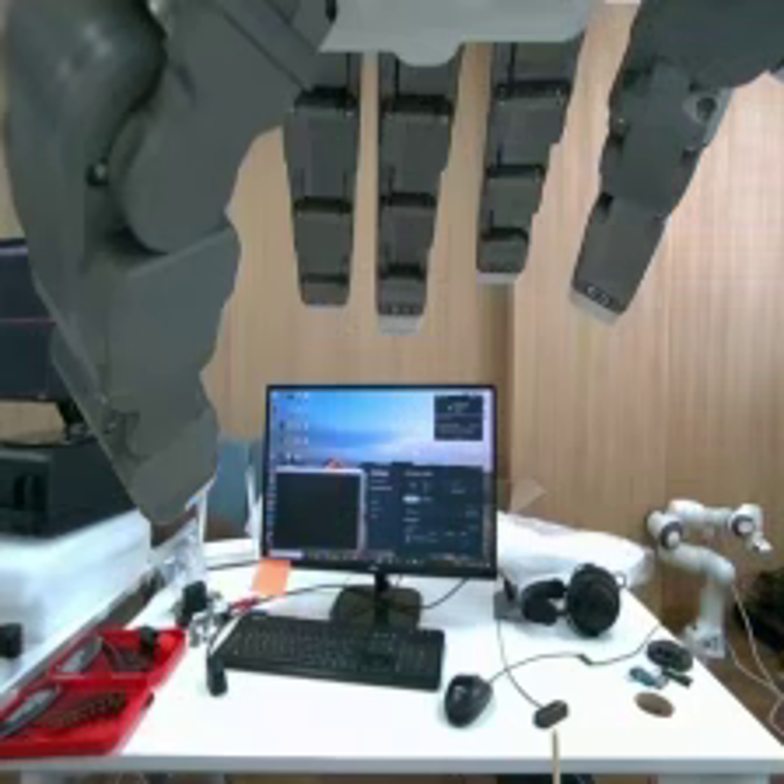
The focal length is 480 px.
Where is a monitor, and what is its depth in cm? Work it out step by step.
Position in the image: (383, 484)
Edges: (267, 500), (495, 500)
Apparent span = 495 - 267 = 228 px
True span ≈ 52.1 cm
Distance from the camera = focal length × true span / apparent span = 480 × 52.1 / 228 = 109.7 cm
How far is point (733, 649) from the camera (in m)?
2.58
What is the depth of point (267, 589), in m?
1.06
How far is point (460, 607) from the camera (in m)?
1.12
